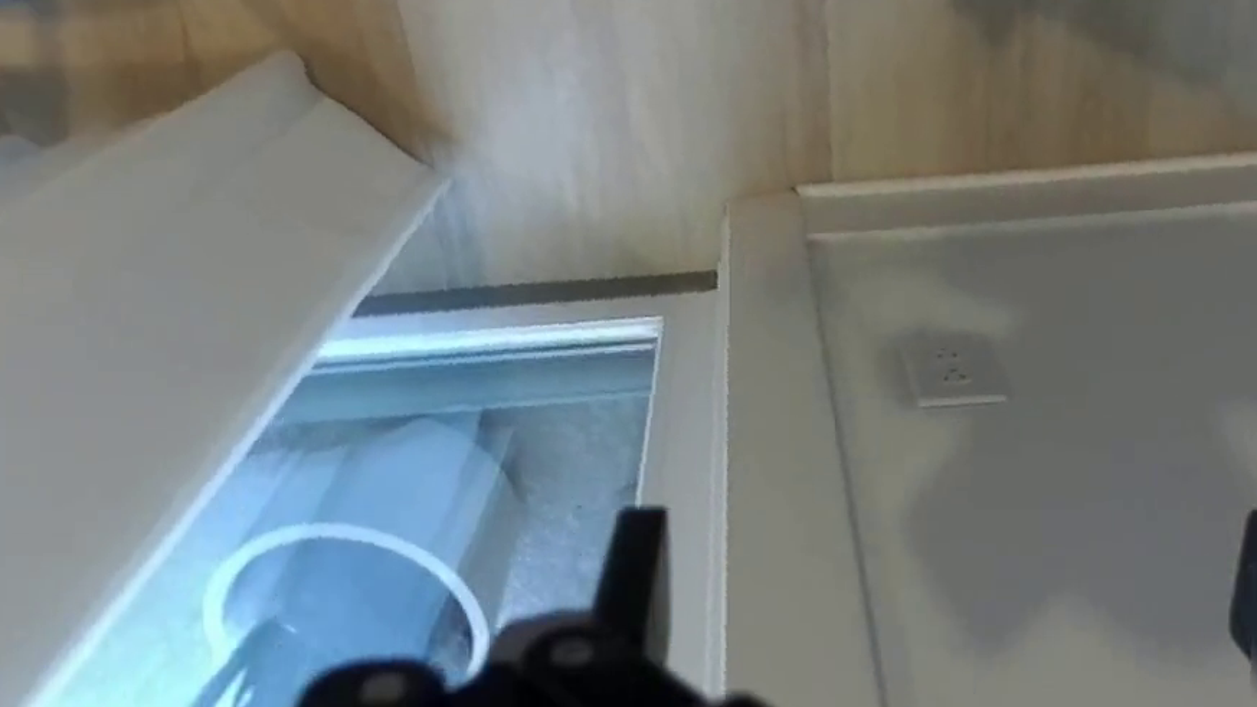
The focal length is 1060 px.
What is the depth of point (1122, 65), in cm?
116.3
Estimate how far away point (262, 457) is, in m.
1.341
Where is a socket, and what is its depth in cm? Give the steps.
Pixel: (956, 373)
Edges: (902, 368), (1001, 368)
Size in the image = 1001 - 902 = 99 px
Actual size ≈ 8.0 cm
Depth = focal length × actual size / size in the image = 1060 × 8.0 / 99 = 85.7 cm
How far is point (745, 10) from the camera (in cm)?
113.0
